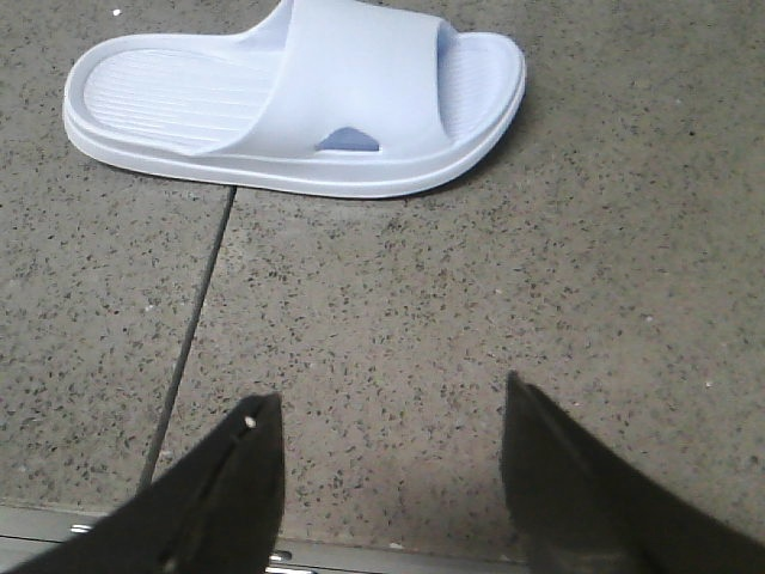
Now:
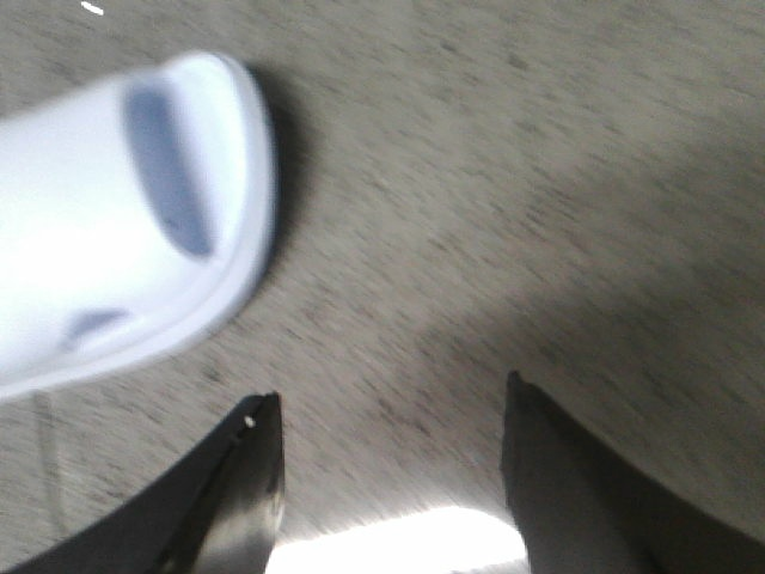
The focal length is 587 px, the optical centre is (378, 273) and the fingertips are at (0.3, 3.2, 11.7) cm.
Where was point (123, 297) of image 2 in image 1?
[385, 132]
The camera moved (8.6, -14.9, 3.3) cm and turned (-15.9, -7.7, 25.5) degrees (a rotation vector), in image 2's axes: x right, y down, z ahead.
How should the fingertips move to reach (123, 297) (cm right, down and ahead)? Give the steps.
Same point in image 1: (385, 132)
Lens distortion: small
Corrected for the turn = (385, 132) rotated by (15.9, 7.7, -25.5) degrees = (360, -59)
Disparity in y = -59 - 297 = -356 px
Pixels from centre = -59 - 273 = -332 px
Depth = (focal length · move down - pixels from centre · move ahead) / disparity = (587 · (-14.9) - (-332) · 3.3) / (-356) = (-8746.3 - (-1095.6)) / (-356) = -7650.7 / (-356) = 21.5 cm
Right of the camera = (x - centre x) · depth / focal length = (123 - 378) · 21.5 / 587 = -9.3 cm
Down from the camera = (y - centre y) · depth / focal length = (297 - 273) · 21.5 / 587 = 0.9 cm
Offset = (right, down, depth) - fingertips = (-9.3, 0.9, 21.5) - (0.3, 3.2, 11.7) = (-9.6, -2.3, 9.8) cm
Would closing now pinch that exact spot? no
